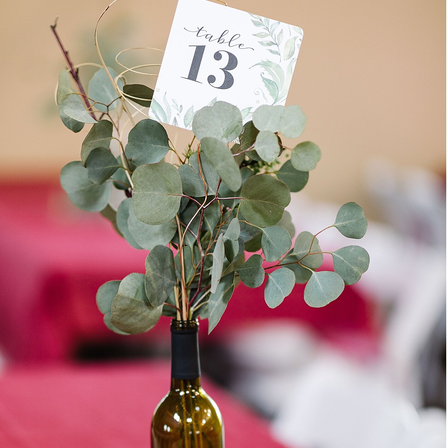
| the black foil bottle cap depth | 132 cm |
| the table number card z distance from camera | 128 cm |
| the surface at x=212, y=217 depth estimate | 129 cm |
